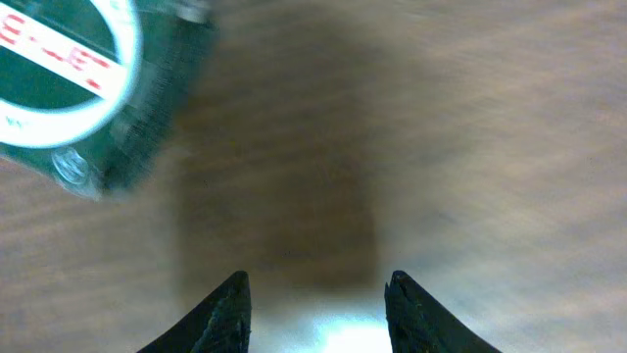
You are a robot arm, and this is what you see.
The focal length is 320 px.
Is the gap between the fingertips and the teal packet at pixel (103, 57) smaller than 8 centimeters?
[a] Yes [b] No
b
